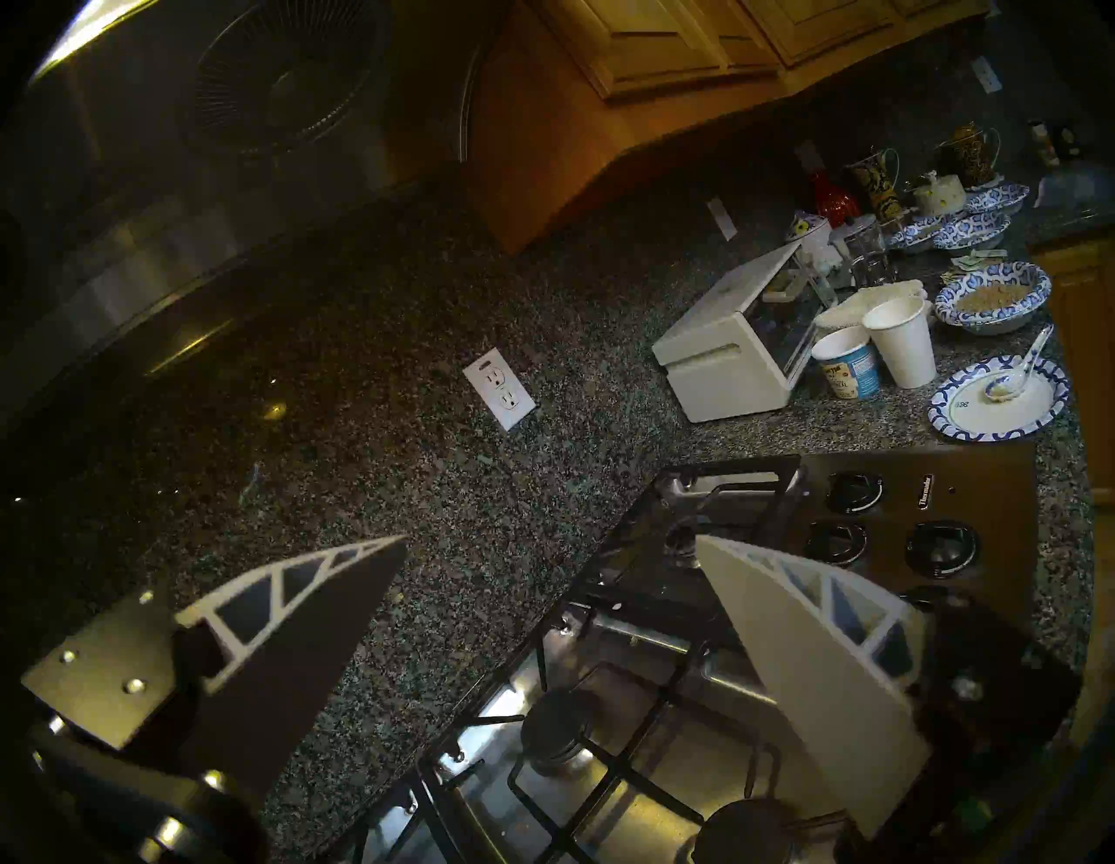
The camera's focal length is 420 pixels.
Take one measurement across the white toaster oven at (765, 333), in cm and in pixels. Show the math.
Actual size ≈ 32.9 cm
Edge pixels: (668, 378), (823, 307)
Apparent size = √((823 - 668)² + (378 - 307)²) = 170 px
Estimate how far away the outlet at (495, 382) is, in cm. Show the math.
Actual size ≈ 11.2 cm
Edge pixels: (478, 358), (521, 418)
Apparent size = √((521 - 478)² + (418 - 358)²) = 74 px
Distance = focal length · actual size / apparent size = 420 · 11.2 / 74 = 63.6 cm
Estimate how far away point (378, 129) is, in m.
0.465
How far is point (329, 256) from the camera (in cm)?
52.9
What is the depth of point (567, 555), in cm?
67.1
